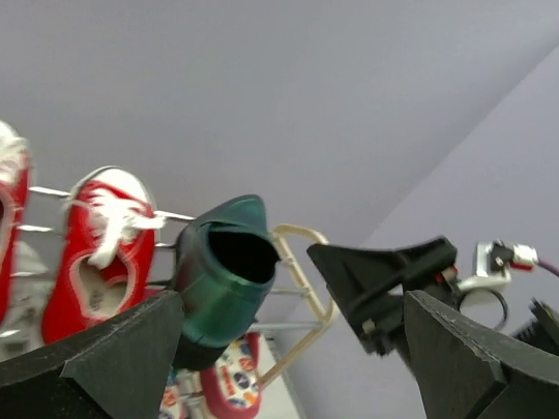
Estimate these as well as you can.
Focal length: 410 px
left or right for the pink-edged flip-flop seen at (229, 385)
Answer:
Left.
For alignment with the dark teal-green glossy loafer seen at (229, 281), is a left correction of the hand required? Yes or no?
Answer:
yes
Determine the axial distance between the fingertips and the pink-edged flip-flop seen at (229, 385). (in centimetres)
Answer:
About 12.1 centimetres, forward only.
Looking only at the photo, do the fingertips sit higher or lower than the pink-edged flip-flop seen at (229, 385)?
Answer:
The fingertips are higher in the photo.
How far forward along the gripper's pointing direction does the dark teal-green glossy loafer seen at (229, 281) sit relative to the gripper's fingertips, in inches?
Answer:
I'd say 4.3 inches.
